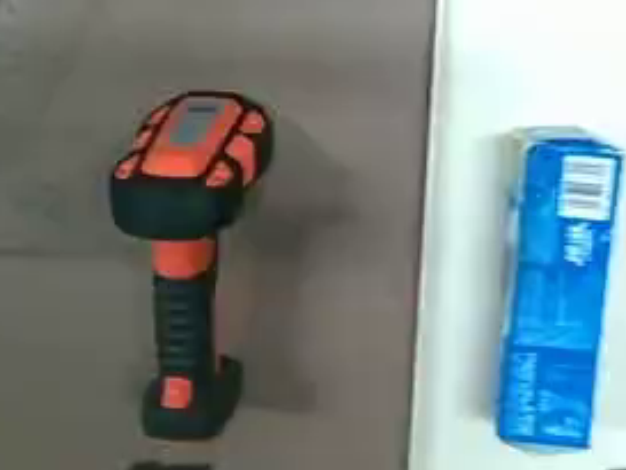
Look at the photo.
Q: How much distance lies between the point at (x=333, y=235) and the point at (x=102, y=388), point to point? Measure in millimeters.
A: 187 mm
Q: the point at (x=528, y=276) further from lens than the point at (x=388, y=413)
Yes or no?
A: no
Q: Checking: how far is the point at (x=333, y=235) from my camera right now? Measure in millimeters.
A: 551 mm
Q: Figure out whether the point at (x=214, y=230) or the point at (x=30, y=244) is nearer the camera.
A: the point at (x=214, y=230)
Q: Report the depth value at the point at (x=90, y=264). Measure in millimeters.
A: 590 mm
